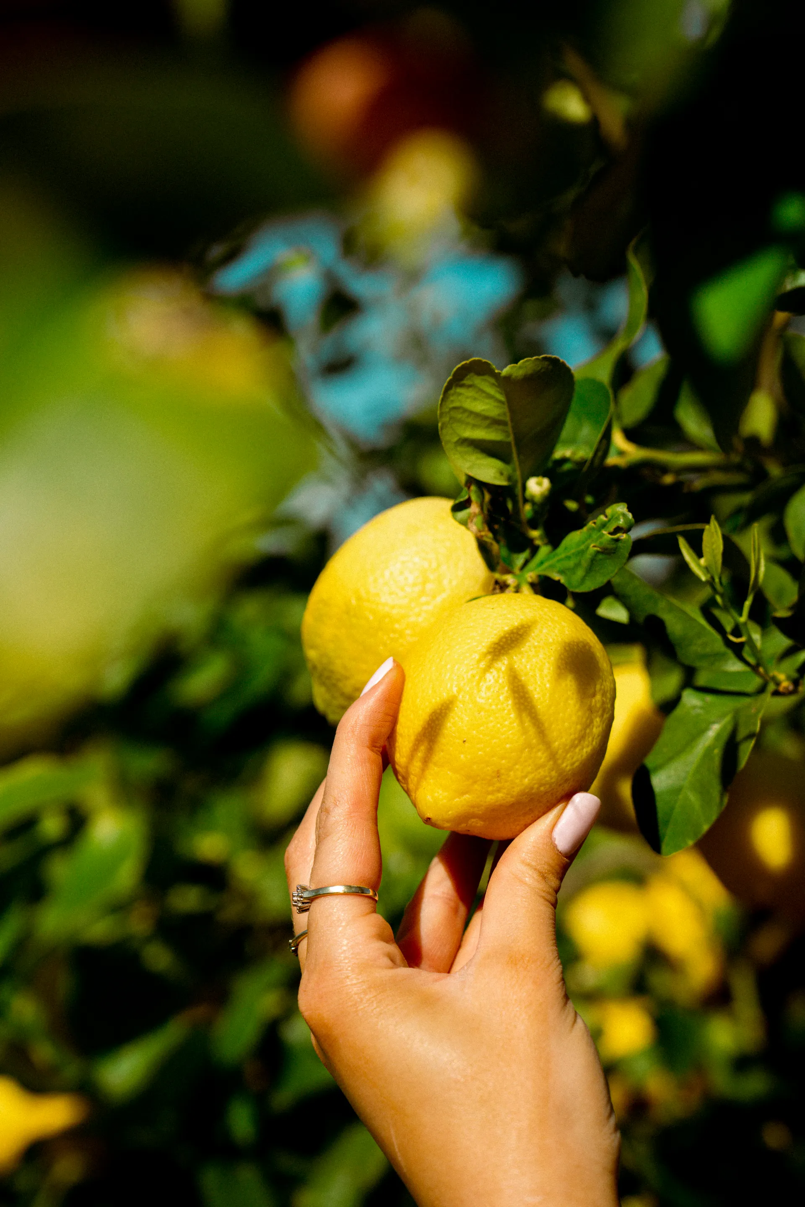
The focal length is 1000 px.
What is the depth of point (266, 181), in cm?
12.6
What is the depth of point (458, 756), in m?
0.275
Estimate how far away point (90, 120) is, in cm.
11.7
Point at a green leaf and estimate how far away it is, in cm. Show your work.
Pixel: (697, 763)
Edge pixels: (660, 852), (725, 694)
Apparent size = sqrt((725 - 660)^2 + (852 - 694)^2) = 171 px
Physical size: about 5.0 cm
Depth = focal length * physical size / apparent size = 1000 * 5.0 / 171 = 29.2 cm
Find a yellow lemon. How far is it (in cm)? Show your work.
Pixel: (502, 715)
Edge pixels: (437, 828), (562, 606)
Apparent size = sqrt((562 - 437)^2 + (828 - 606)^2) = 255 px
Physical size: about 7.1 cm
Depth = focal length * physical size / apparent size = 1000 * 7.1 / 255 = 27.8 cm
